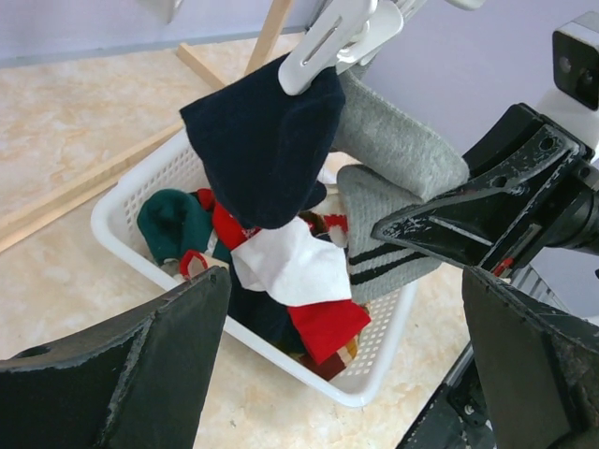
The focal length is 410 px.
Work out how far pixel (213,308) is from the camera's viewpoint. -> It's 13.5cm away.
What's the range from the camera to pixel (406,421)? -> Pixel (406,421) sits about 54.2cm away.
Pixel (343,226) is how far from pixel (65,199)? -> Around 37.0cm, point to point.
What depth would a depth sensor at the camera report for pixel (245,302)? -> Maybe 47.1cm.
Depth difference? pixel (124,47) vs. pixel (412,149). -> My estimate is 49.6cm.
What's the range from the camera to pixel (343,226)? -> Close to 25.5cm.
Checking: how far is pixel (65,199) from my camera right now? -> 48.3cm, roughly.
How much distance lies between pixel (412,149) and pixel (213,308), point to point? -> ~11.8cm
